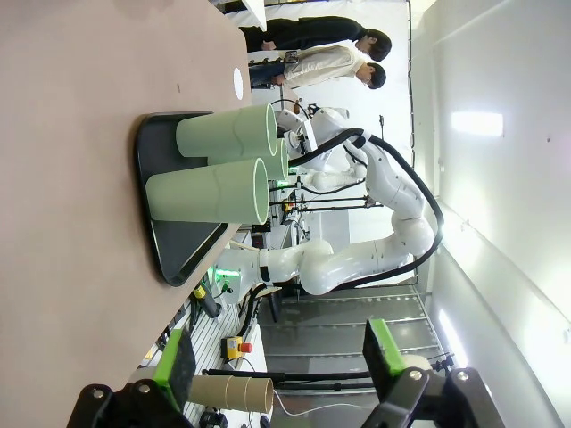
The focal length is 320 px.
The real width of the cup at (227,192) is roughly 0.071 m.
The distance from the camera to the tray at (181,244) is 0.515 m.
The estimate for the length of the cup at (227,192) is 0.168 m.
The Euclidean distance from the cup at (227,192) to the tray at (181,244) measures 0.186 m.
